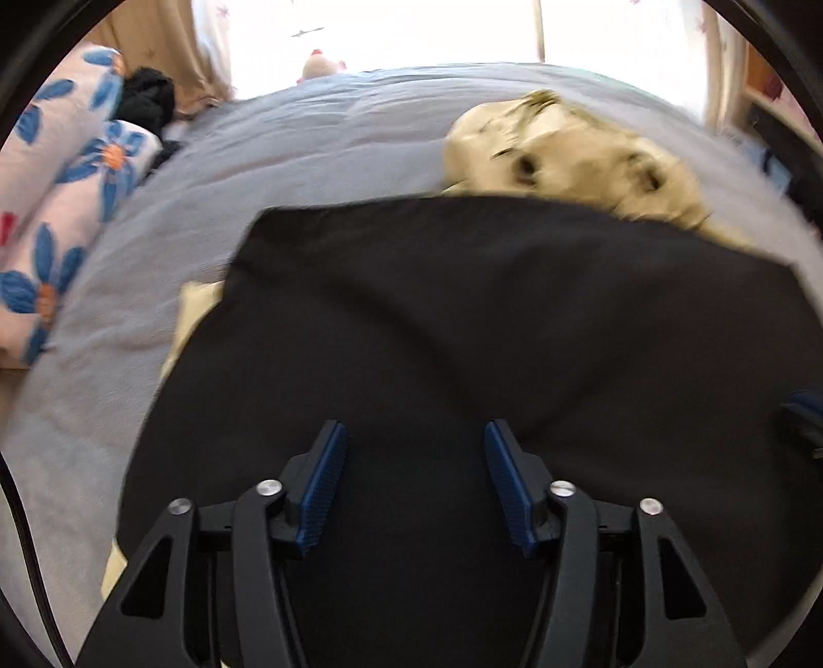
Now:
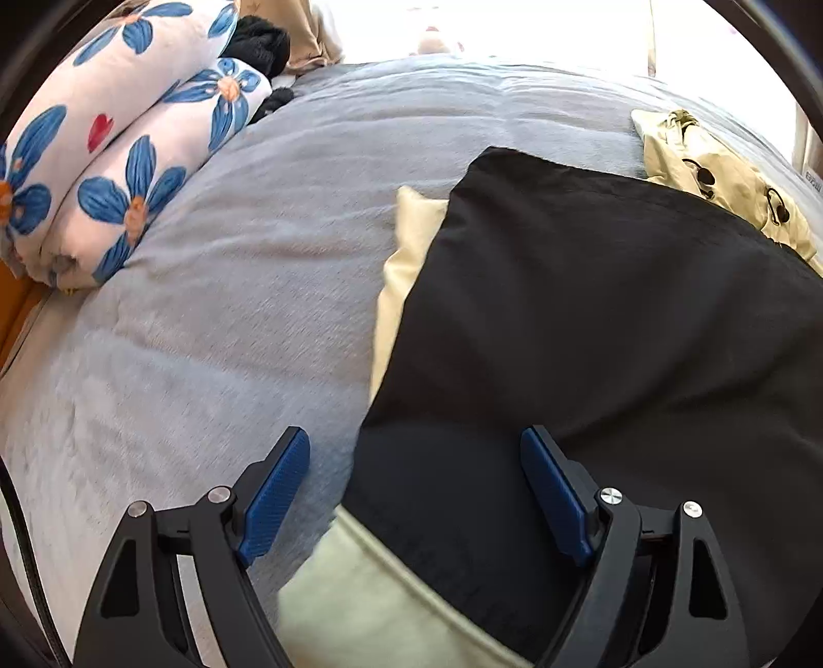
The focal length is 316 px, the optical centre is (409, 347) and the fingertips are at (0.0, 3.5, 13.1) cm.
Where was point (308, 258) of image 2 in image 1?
[141, 350]
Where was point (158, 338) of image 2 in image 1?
[65, 423]
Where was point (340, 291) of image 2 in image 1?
[152, 380]
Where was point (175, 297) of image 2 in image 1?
[72, 387]
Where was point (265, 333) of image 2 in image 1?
[116, 419]
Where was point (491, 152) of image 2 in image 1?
[261, 215]
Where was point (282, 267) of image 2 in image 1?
[125, 360]
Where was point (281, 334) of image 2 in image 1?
[122, 419]
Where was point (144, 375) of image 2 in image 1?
[60, 455]
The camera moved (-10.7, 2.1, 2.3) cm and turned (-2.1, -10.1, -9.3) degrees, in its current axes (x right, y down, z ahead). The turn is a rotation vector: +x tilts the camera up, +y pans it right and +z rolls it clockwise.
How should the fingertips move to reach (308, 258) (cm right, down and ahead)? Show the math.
Same point in image 1: (141, 350)
Lens distortion: too large to triangulate
Depth ≈ 18.8 cm
Right of the camera ≈ -6.4 cm
Down from the camera ≈ -5.7 cm
From the fingertips = (right, down, depth) - fingertips = (-6.4, -5.7, 18.8) - (0.0, 3.5, 13.1) = (-6.4, -9.2, 5.7) cm
Between the fingers? no
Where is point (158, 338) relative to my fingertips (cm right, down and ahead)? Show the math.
Same point in image 1: (65, 423)
Lens distortion: too large to triangulate
Depth ≈ 17.7 cm
Right of the camera ≈ -18.3 cm
Down from the camera ≈ -0.7 cm
From the fingertips = (right, down, depth) - fingertips = (-18.3, -0.7, 17.7) - (0.0, 3.5, 13.1) = (-18.3, -4.2, 4.6) cm
Between the fingers? no
